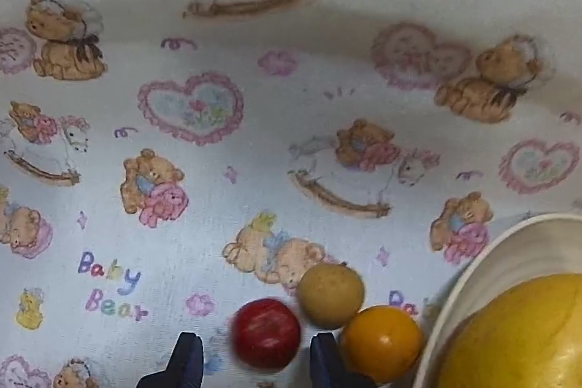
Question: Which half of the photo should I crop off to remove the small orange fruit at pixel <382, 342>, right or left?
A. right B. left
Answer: A.

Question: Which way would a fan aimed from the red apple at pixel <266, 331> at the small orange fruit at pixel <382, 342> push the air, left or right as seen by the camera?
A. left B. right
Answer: B.

